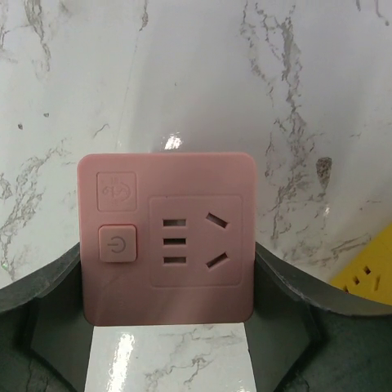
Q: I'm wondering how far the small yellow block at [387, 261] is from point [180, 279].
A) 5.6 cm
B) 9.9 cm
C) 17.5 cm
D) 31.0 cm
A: B) 9.9 cm
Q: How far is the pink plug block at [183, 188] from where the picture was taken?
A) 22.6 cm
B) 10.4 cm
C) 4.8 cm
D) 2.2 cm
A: B) 10.4 cm
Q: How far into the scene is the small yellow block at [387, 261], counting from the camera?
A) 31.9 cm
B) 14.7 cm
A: B) 14.7 cm
